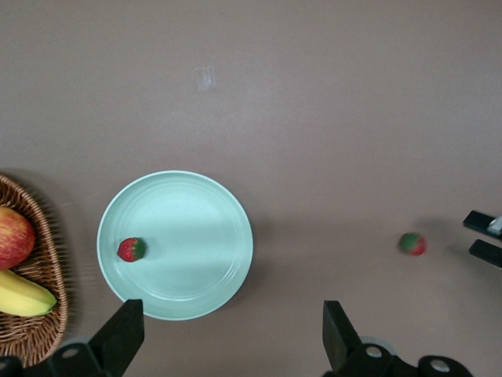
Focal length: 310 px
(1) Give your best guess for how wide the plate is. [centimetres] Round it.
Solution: 20 cm.
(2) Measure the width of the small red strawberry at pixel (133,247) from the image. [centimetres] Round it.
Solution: 3 cm.
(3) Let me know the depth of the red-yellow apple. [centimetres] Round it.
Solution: 35 cm.
